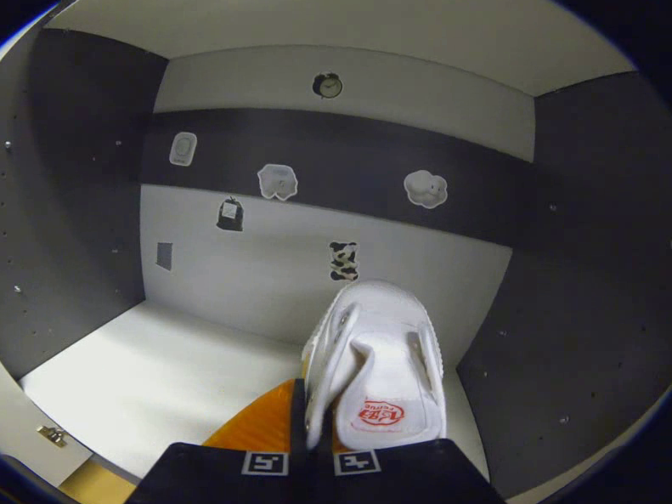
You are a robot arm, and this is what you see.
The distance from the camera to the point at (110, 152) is 214 millimetres.
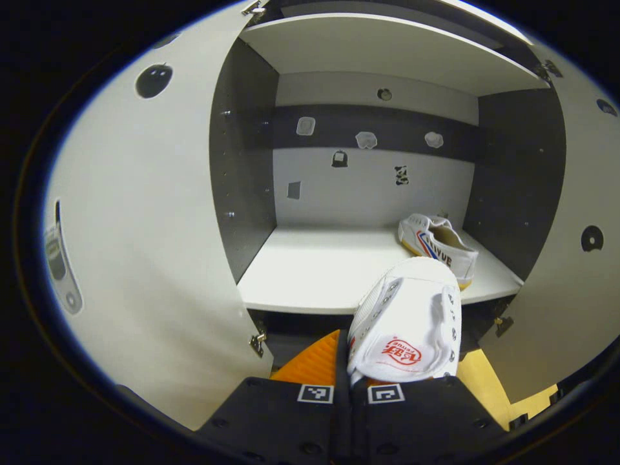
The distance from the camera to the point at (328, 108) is 370 millimetres.
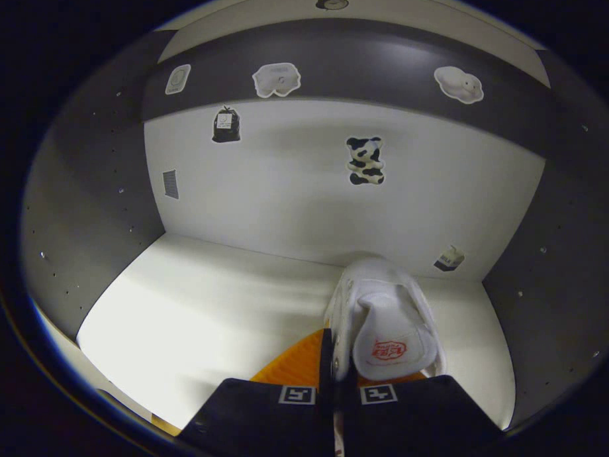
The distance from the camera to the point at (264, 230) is 239 millimetres.
